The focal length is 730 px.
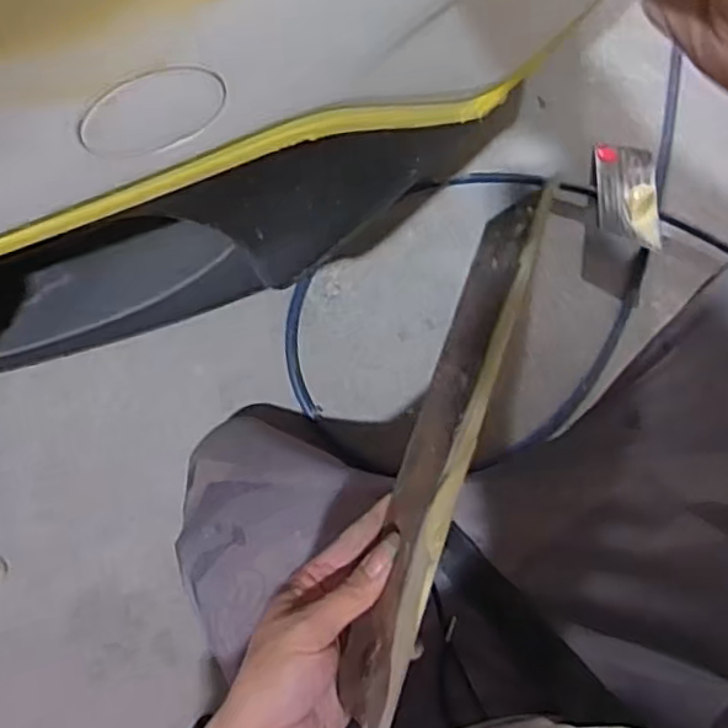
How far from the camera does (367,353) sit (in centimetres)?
85.6

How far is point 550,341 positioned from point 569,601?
0.404 metres

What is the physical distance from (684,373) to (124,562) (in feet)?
2.019

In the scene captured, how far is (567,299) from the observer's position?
86.9 cm

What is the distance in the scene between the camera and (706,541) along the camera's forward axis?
0.469 meters

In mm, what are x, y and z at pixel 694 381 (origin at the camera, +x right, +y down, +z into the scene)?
(220, 12, 475)

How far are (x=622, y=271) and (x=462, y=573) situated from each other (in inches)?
18.77

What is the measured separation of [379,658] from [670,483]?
0.763 ft

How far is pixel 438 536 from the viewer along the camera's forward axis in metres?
0.374

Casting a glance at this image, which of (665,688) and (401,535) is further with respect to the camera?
(665,688)

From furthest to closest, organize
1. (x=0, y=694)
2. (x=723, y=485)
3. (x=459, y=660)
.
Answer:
(x=0, y=694)
(x=459, y=660)
(x=723, y=485)

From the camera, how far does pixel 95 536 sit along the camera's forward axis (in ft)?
2.648

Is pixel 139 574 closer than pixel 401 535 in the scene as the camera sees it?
No

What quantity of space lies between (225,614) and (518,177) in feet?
1.894

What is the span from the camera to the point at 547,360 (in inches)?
33.66

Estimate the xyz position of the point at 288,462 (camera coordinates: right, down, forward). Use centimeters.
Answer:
(-6.7, 8.9, 66.3)

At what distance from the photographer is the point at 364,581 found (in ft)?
1.374

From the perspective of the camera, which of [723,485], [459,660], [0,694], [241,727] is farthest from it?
[0,694]

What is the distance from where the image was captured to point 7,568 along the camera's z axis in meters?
0.794

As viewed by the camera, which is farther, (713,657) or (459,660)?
(459,660)

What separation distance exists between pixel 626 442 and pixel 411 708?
258 millimetres

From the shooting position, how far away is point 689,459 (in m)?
0.476

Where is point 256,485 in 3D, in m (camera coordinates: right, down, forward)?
(-0.096, 0.109, 0.663)
